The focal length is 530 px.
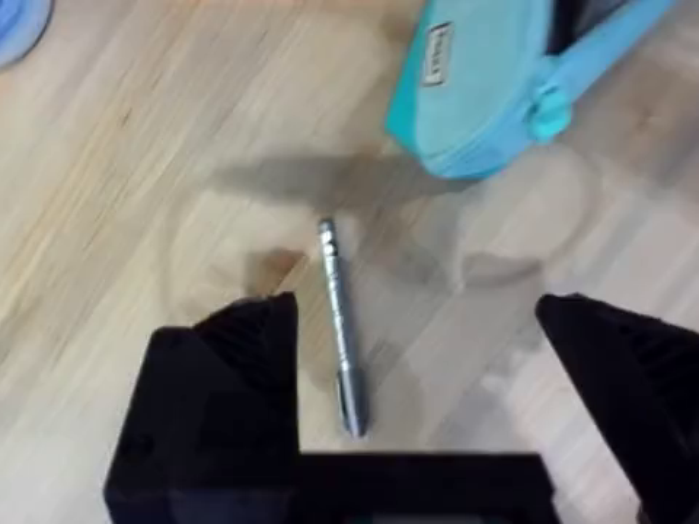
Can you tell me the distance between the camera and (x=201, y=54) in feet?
1.099

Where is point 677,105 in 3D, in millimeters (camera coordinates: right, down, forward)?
(200, -96, 347)

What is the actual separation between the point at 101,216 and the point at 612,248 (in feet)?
1.080

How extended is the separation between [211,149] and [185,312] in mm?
109

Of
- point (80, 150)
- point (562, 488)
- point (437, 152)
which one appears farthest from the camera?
point (562, 488)

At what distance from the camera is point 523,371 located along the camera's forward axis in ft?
1.157

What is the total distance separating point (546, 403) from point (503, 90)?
20.5 centimetres

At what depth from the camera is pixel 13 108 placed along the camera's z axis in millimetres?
333

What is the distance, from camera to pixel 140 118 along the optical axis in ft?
1.102

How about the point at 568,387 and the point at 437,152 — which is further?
the point at 568,387

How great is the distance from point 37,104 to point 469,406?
0.347m

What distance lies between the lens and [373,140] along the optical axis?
341 millimetres

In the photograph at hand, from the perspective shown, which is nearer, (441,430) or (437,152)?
(437,152)

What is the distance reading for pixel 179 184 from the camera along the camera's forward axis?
0.339 meters

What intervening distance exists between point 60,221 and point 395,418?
0.846ft

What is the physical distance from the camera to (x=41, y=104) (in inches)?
13.12

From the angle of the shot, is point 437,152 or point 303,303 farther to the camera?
point 303,303

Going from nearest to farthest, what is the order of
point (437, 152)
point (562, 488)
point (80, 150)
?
point (437, 152) < point (80, 150) < point (562, 488)

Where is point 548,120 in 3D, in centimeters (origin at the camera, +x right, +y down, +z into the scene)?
(9.4, -6.8, 26.4)

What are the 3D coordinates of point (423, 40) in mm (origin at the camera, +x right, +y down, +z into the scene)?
(41, -125, 305)

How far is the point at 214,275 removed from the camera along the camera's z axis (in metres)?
0.343

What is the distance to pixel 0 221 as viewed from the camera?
33.7 centimetres

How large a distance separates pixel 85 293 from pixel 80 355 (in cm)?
4.3
